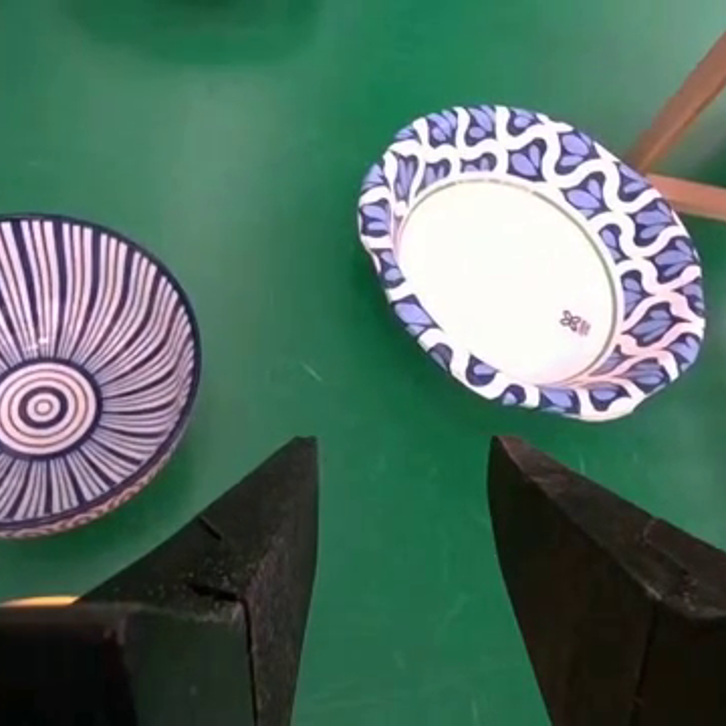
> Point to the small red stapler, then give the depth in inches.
not in this picture
> how far to the striped bowl from the fingertips
8.5 inches
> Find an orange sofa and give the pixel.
no orange sofa in this image
